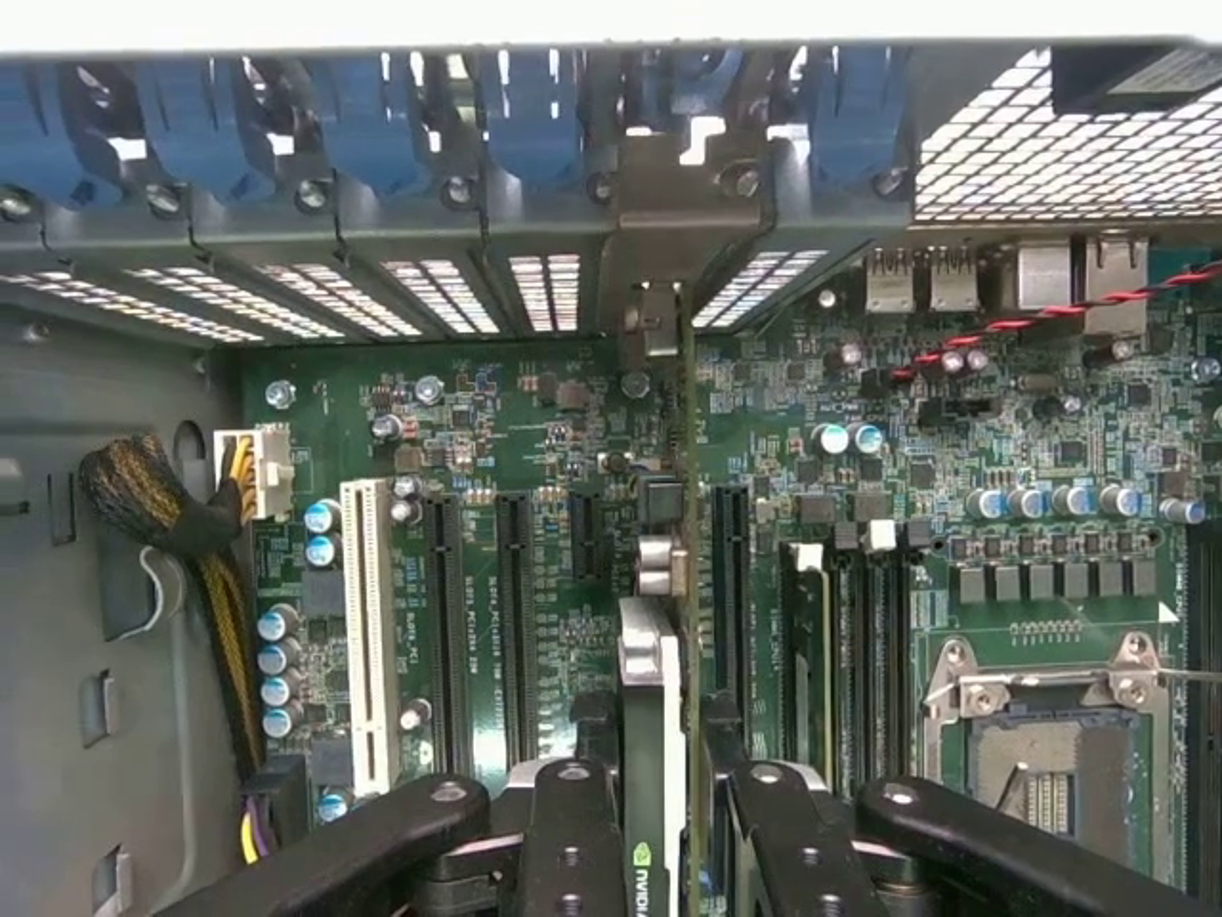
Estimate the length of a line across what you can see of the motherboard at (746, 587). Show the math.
Physical span ~ 27.4 cm
Endpoints: (258, 587), (1186, 587)
Span in pixels = 1186 - 258 = 928 px
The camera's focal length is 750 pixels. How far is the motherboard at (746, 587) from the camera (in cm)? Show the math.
Distance from the camera = focal length * physical span / span in pixels = 750 * 27.4 / 928 = 22.1 cm
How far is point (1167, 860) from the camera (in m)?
0.225
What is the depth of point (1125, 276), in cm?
19.0
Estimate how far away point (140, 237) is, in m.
0.104
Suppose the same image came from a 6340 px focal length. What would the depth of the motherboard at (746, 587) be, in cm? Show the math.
Distance from the camera = focal length * physical span / span in pixels = 6340 * 27.4 / 928 = 187.2 cm
